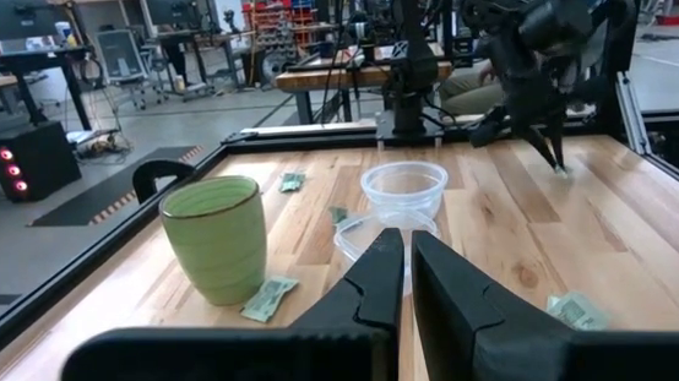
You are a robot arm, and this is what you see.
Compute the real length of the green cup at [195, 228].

~4.9 in

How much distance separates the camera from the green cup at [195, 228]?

~13.5 in

